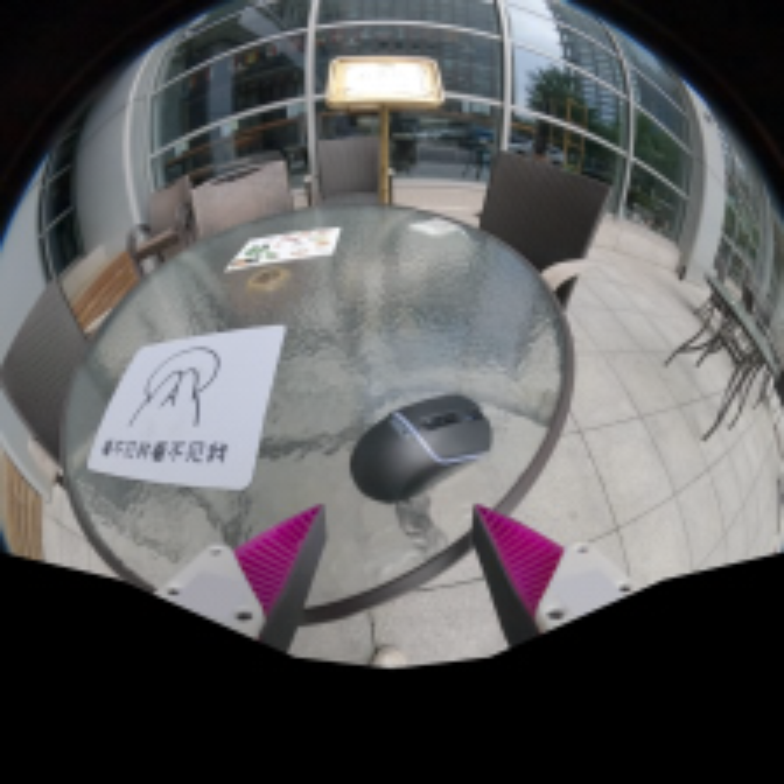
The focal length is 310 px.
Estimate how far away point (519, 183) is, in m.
0.921
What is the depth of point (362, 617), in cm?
70.8
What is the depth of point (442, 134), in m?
2.097
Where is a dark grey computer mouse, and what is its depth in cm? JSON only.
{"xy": [418, 446], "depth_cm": 21.1}
